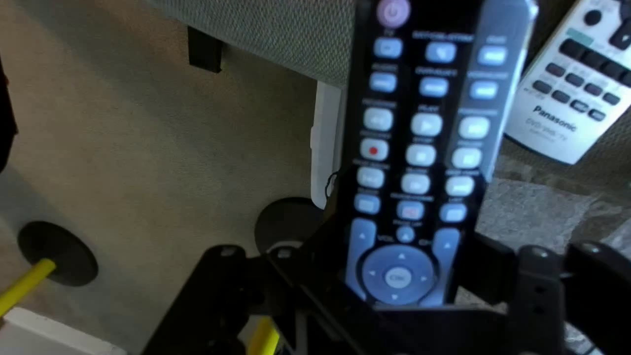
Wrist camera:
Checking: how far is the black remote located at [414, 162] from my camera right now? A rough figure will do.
0.1 meters.
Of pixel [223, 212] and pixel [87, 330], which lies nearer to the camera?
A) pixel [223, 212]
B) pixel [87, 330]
A
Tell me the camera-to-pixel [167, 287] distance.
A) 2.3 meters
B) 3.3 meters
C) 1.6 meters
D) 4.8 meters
C
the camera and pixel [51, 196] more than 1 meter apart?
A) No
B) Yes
B
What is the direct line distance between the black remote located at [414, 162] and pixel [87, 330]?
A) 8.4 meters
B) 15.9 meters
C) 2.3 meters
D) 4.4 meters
C
